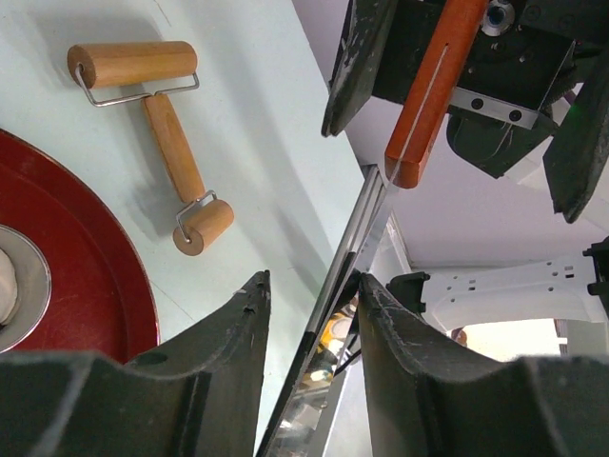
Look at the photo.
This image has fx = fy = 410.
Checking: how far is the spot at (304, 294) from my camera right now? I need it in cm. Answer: Approximately 55.3 cm
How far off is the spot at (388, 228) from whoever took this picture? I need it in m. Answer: Approximately 0.832 m
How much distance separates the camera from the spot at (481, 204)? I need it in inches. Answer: Approximately 30.5 in
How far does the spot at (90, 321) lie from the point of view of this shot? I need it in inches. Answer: Approximately 11.7 in
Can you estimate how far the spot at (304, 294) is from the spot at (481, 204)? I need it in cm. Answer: Approximately 42.8 cm
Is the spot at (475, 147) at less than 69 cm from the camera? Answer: Yes
